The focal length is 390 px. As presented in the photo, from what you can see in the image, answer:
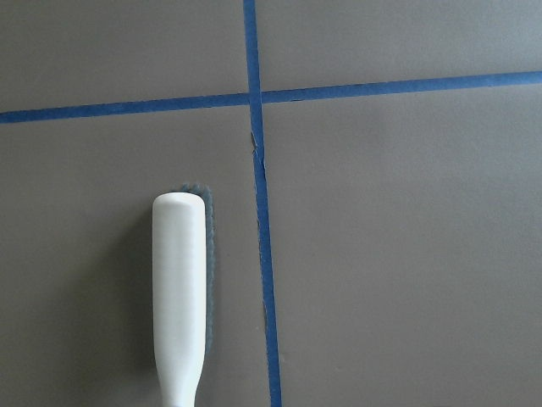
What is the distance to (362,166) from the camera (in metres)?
0.337

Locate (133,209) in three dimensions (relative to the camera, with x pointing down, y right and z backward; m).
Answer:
(0.007, -0.122, -0.344)

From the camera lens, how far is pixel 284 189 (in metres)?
0.339

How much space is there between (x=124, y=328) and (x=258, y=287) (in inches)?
4.94

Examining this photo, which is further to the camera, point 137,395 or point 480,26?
point 137,395

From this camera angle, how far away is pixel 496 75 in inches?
13.03

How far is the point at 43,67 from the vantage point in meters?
0.339

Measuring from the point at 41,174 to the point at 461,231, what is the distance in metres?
0.368

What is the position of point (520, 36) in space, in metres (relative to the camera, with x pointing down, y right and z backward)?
(-0.140, 0.210, -0.329)

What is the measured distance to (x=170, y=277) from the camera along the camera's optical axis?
0.287 m

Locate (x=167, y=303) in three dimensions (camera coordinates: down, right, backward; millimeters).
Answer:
(75, -77, -288)

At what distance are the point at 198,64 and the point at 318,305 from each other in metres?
0.233

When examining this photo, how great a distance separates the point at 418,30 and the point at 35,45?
1.079 feet

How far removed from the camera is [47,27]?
13.27 inches

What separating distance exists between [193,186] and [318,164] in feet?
0.363

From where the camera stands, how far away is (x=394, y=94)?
333 mm

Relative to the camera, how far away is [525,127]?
0.332 m

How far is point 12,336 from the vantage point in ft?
1.154

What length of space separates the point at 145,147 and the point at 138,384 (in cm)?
21.2
